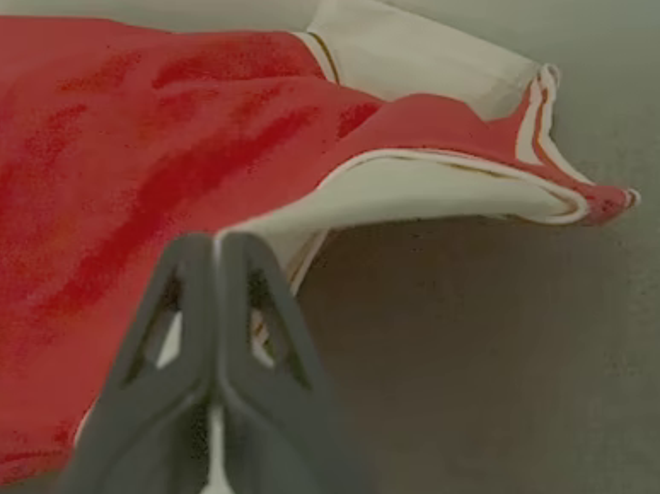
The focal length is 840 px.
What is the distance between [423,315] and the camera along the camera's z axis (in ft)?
0.969

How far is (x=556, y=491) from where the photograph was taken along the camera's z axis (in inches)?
9.40

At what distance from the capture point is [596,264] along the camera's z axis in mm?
285

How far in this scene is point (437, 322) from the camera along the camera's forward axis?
0.291 m

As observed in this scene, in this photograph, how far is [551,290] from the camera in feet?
0.934

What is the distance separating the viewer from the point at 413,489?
253 millimetres

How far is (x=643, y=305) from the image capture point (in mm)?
269
